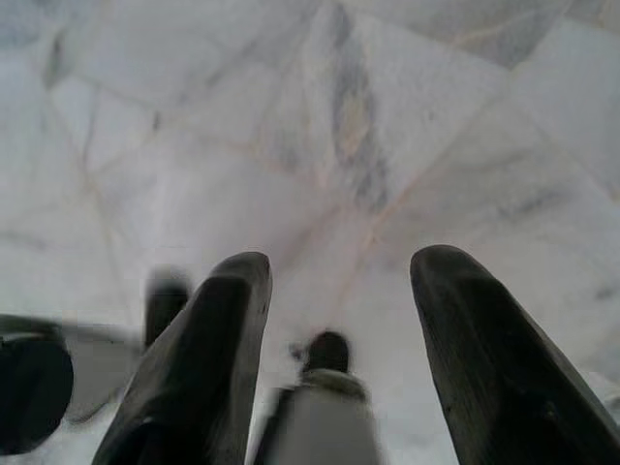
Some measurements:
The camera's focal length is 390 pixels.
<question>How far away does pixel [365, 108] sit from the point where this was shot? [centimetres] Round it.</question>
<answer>Roughly 67 cm.</answer>
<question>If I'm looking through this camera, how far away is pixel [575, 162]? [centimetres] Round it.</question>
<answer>Close to 64 cm.</answer>
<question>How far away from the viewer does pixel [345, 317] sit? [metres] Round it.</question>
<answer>The camera is 0.63 m from pixel [345, 317].</answer>
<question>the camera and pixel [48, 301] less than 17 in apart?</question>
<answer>no</answer>
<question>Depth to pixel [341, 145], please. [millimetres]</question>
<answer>Maybe 664 mm.</answer>
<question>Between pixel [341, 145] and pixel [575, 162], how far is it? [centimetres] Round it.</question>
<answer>They're about 39 cm apart.</answer>
